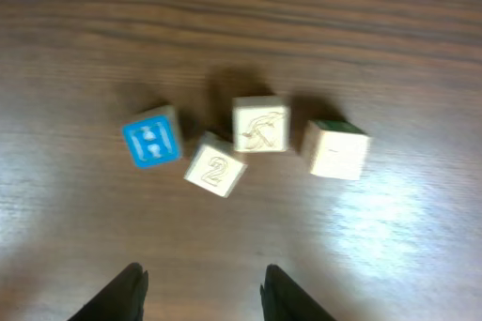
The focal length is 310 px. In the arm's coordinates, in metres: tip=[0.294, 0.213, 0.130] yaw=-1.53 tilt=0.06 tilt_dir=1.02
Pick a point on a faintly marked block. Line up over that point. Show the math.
Faintly marked block: at (218, 165)
Going straight down, the gripper lands at: (211, 150)
Offset right in the picture ≈ 0.006 m
Offset up in the picture ≈ -0.011 m
Picture right, in the arm's axes = (cos(yaw), sin(yaw)) = (cos(-1.53), sin(-1.53)) = (0.041, -0.999)
Picture up, in the arm's axes = (-sin(yaw), cos(yaw)) = (0.999, 0.041)
Move = offset right × picture right + offset up × picture up = 0.006 × (0.041, -0.999) + (-0.011) × (0.999, 0.041) = (-0.011, -0.006) m
Target = tip + move = (0.294, 0.213) + (-0.011, -0.006) = (0.283, 0.207) m
Length of the move = √((-0.011)² + (-0.006)²) = 0.013 m
Lined up to begin with (within 0.02 m)? 0.013 < 0.02, so yes
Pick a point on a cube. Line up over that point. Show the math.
Cube: at (151, 134)
Going straight down, the gripper lands at: (211, 150)
Offset right in the picture ≈ -0.036 m
Offset up in the picture ≈ 0.014 m
Picture right, in the arm's axes = (cos(yaw), sin(yaw)) = (cos(-1.53), sin(-1.53)) = (0.041, -0.999)
Picture up, in the arm's axes = (-sin(yaw), cos(yaw)) = (0.999, 0.041)
Move = offset right × picture right + offset up × picture up = -0.036 × (0.041, -0.999) + 0.014 × (0.999, 0.041) = (0.013, 0.037) m
Target = tip + move = (0.294, 0.213) + (0.013, 0.037) = (0.307, 0.250) m
Length of the move = √(0.013² + 0.037²) = 0.039 m
Lined up to begin with (within 0.02 m)? 0.039 ≥ 0.02, so no
